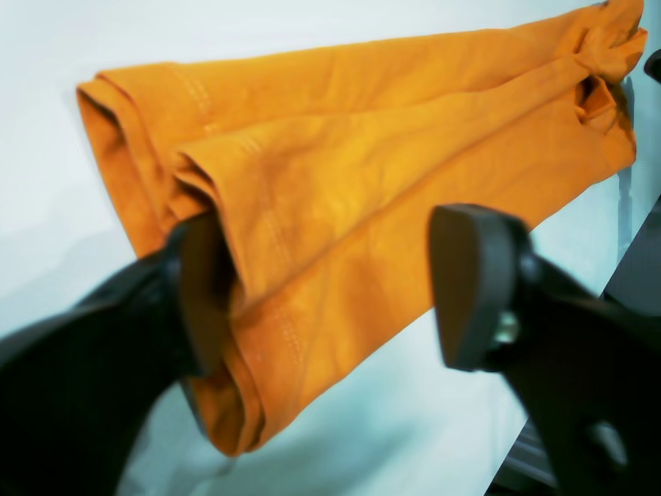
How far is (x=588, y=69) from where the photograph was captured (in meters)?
0.391

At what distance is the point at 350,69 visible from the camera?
213mm

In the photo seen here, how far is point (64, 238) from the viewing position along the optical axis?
0.151m

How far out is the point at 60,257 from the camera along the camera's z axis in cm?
15.0

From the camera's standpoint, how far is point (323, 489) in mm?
237

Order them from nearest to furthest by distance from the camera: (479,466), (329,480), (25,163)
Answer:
1. (25,163)
2. (329,480)
3. (479,466)

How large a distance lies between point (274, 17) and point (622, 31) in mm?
470

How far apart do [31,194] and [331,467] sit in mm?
210

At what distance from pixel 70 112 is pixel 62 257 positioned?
54mm

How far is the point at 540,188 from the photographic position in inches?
13.54

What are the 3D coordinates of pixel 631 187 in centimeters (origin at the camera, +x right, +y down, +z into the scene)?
(44.2, -8.9, 57.3)

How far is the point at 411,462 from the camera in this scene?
0.939ft

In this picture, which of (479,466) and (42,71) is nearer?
(42,71)

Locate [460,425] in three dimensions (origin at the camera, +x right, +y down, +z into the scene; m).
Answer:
(0.107, 0.146, 0.322)

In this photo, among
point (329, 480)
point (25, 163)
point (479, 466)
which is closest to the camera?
point (25, 163)

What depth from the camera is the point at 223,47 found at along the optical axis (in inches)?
7.20

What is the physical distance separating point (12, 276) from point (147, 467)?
0.319 feet

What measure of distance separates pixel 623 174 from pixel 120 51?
2.059 ft

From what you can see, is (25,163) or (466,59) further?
(466,59)

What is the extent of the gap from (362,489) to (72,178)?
242 mm

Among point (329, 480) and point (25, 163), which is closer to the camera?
point (25, 163)

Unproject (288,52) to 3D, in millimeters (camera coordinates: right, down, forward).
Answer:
(-21, -97, 199)

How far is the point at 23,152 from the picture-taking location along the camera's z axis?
0.142 meters
